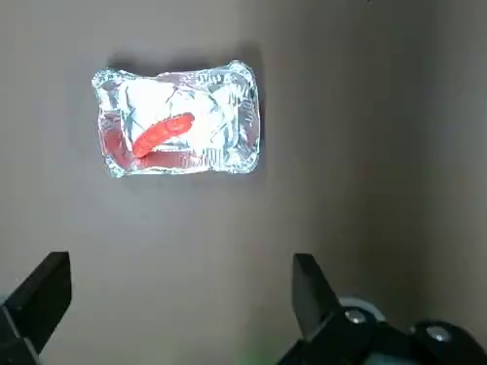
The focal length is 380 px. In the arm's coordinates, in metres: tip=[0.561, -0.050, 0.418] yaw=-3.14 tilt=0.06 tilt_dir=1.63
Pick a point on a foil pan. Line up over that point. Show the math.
Foil pan: at (218, 119)
Going straight down, the gripper lands at: (202, 120)
Offset right in the image ≈ 0.024 m
Offset up in the image ≈ 0.002 m
Image right, in the arm's axes = (cos(yaw), sin(yaw)) = (cos(-3.14), sin(-3.14)) = (-1.000, -0.002)
Image up, in the arm's axes = (-sin(yaw), cos(yaw)) = (0.002, -1.000)
Move = offset right · image right + offset up · image up = 0.024 · (-1.000, -0.002) + 0.002 · (0.002, -1.000) = (-0.024, -0.002) m
New position = tip + move = (0.561, -0.050) + (-0.024, -0.002) = (0.537, -0.052) m
Distance to move = √((-0.024)² + (-0.002)²) = 0.024 m
Lined up to begin with (within 0.02 m)? 0.024 ≥ 0.02, so no
